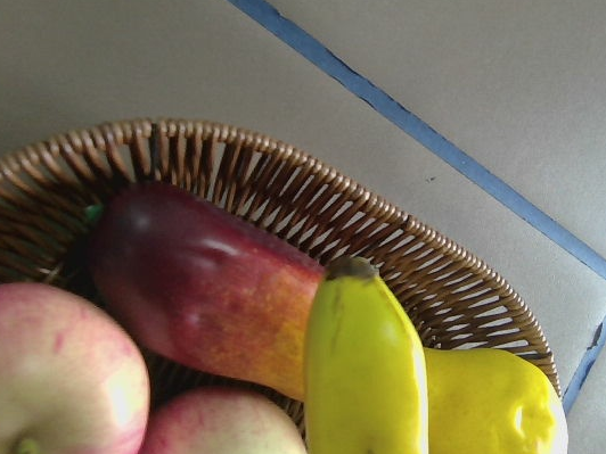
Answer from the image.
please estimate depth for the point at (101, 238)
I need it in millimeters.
187
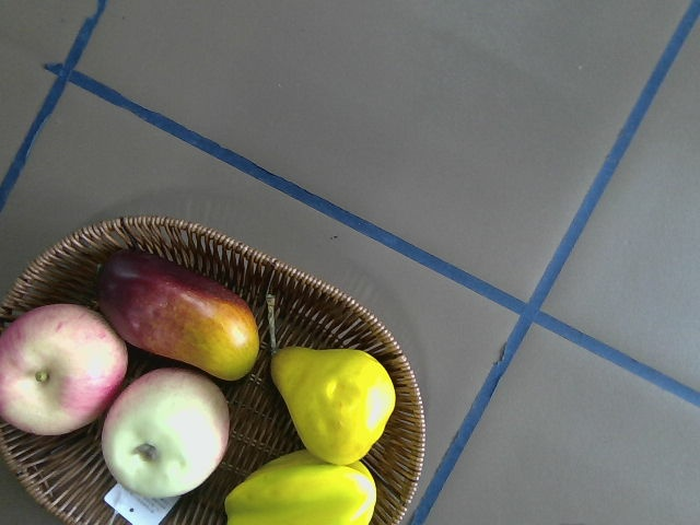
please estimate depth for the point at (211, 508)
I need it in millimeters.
375
